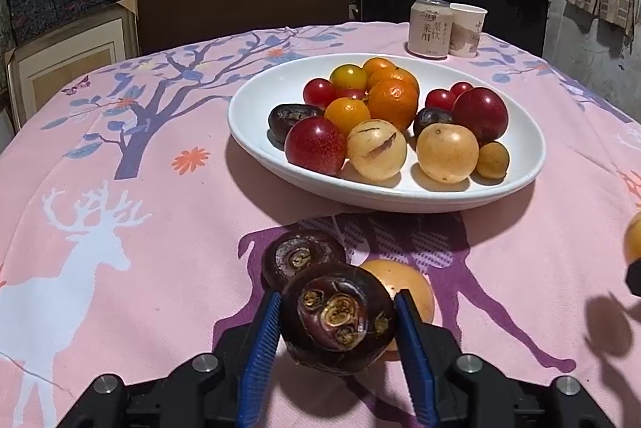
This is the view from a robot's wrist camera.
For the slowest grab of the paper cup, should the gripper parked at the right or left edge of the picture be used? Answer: left
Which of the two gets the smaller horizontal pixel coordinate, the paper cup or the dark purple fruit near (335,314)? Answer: the dark purple fruit
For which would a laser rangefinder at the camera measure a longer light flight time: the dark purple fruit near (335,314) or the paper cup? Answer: the paper cup
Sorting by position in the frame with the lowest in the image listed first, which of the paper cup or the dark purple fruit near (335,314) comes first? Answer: the dark purple fruit
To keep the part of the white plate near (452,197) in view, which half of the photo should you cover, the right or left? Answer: left
